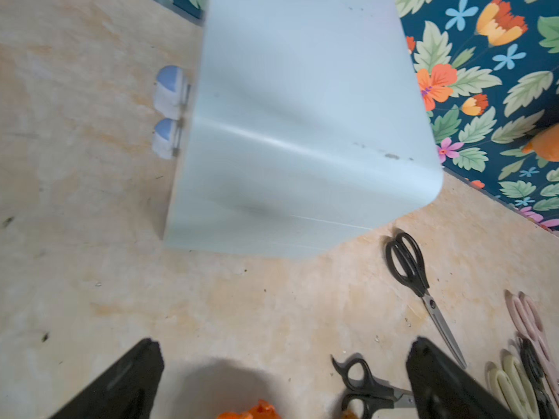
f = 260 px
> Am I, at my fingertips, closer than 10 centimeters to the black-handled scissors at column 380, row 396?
No.
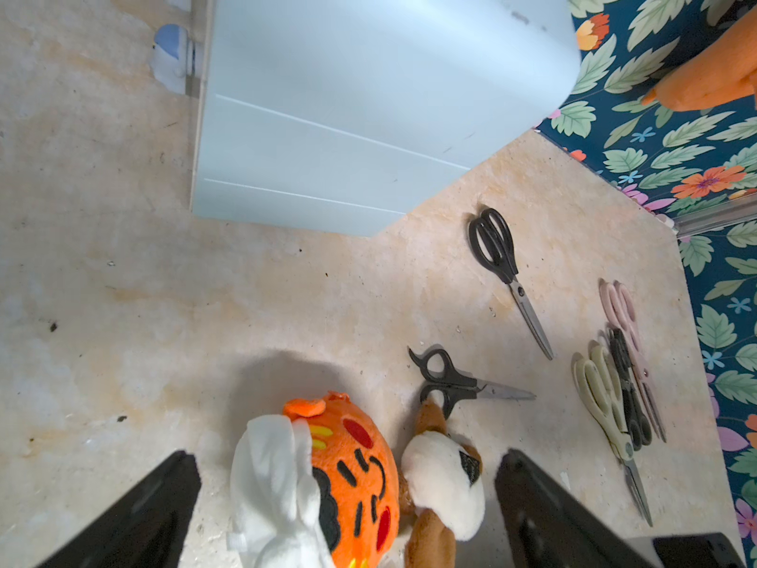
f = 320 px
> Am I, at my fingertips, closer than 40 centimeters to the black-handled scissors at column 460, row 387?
Yes.
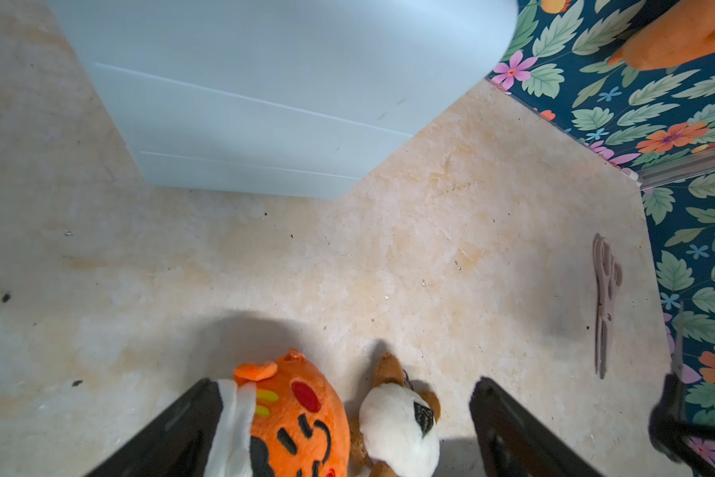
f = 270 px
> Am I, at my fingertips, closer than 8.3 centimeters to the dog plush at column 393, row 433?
No.
